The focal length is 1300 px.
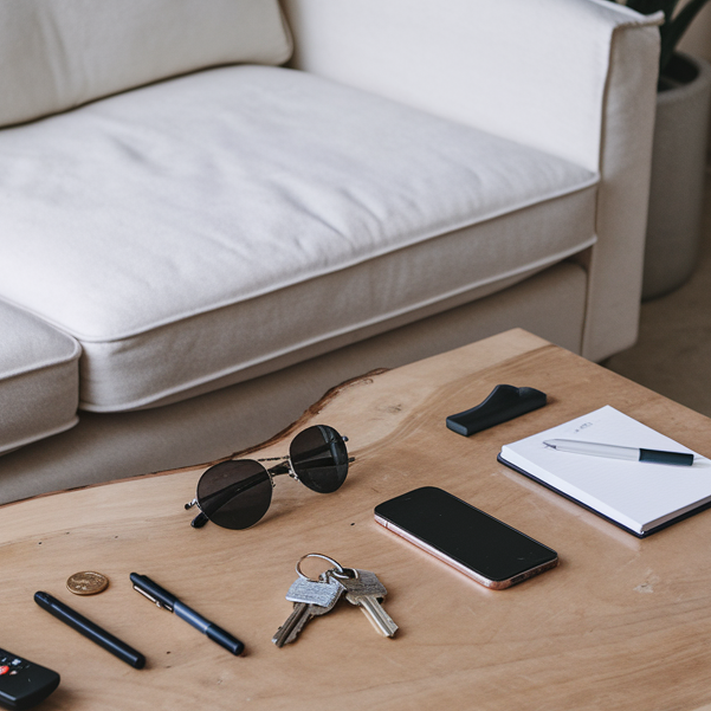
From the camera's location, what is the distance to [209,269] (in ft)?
4.88

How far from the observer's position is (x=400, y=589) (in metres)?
1.02

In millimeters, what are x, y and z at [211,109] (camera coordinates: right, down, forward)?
(-213, -363, 1905)

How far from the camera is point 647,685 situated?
0.91 metres

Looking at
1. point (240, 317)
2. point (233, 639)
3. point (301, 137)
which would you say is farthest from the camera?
point (301, 137)

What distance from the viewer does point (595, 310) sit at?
6.38 ft

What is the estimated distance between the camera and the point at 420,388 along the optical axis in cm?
129

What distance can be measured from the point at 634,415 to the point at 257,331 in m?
0.47

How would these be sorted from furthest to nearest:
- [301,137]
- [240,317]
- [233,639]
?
[301,137]
[240,317]
[233,639]

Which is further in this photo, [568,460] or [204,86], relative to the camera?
[204,86]

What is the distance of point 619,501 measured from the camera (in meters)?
1.10

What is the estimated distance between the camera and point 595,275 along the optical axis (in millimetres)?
1907

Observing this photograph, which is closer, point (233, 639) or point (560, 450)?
point (233, 639)

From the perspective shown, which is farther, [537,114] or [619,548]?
[537,114]

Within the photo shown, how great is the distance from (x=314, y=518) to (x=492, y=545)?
0.16 meters

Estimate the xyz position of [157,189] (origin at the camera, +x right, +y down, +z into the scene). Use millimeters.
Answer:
(-252, -211, 1644)

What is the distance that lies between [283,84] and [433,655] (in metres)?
1.25

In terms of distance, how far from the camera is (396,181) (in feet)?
5.54

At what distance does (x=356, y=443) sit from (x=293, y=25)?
46.3 inches

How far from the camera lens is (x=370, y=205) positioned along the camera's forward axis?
1.63 metres

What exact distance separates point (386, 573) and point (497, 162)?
0.86m

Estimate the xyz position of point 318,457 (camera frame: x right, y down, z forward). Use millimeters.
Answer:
(-32, 87, 1120)

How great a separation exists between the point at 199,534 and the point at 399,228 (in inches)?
25.4
